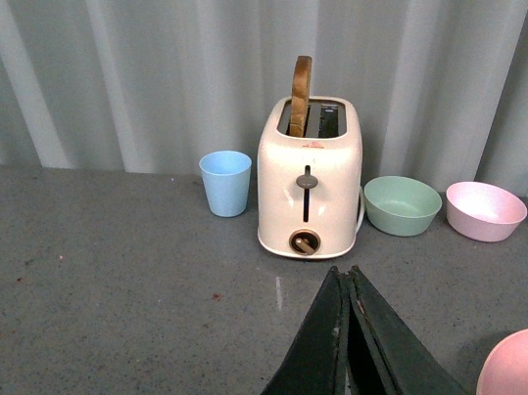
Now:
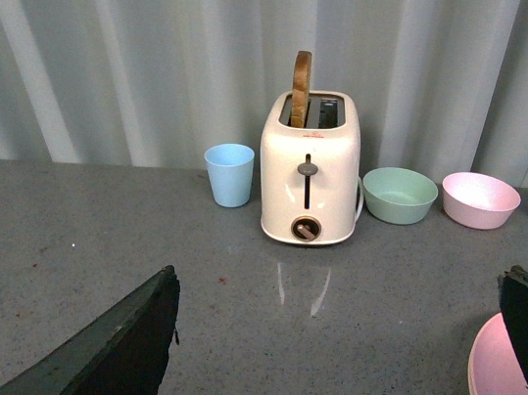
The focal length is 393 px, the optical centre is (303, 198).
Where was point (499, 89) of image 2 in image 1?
[505, 96]
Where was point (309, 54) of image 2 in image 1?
[309, 59]
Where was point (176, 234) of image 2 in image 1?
[169, 245]
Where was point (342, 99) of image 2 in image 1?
[343, 105]
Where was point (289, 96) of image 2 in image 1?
[288, 102]
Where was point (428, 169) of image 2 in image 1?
[431, 177]
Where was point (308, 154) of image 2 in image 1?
[307, 166]
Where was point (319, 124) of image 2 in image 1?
[319, 132]
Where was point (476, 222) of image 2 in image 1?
[481, 234]
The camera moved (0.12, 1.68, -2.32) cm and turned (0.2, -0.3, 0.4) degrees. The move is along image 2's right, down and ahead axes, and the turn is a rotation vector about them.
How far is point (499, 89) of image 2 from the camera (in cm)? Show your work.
Same point in image 1: (505, 96)
Lens distortion: small
With the camera's turn undone = (505, 96) rotated by (-0.2, 0.3, -0.4) degrees = (507, 96)
Disparity in x = 507 - 499 = 8 px, too small to triangulate
Depth ≈ 65.4 cm
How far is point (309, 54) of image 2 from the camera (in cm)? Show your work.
Same point in image 1: (309, 59)
Lens distortion: small
With the camera's turn undone = (309, 59) rotated by (-0.2, 0.3, -0.4) degrees = (310, 60)
Disparity in y = 60 - 54 = 6 px, too small to triangulate
Depth ≈ 50.6 cm
